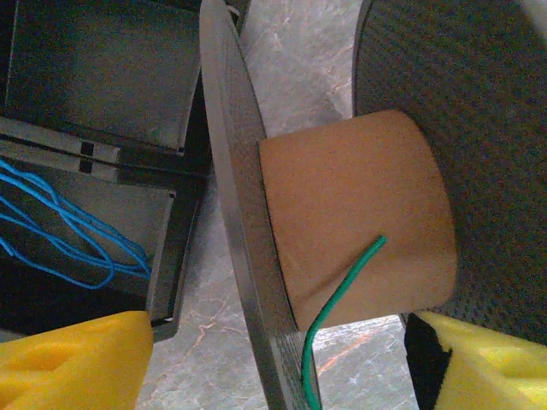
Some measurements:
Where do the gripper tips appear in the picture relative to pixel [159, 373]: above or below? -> above
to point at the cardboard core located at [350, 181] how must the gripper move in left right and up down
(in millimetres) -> right: 25 millimeters and up: 31 millimeters
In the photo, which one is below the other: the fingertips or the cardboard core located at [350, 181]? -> the fingertips
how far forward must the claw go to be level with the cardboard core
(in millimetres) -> approximately 35 millimeters
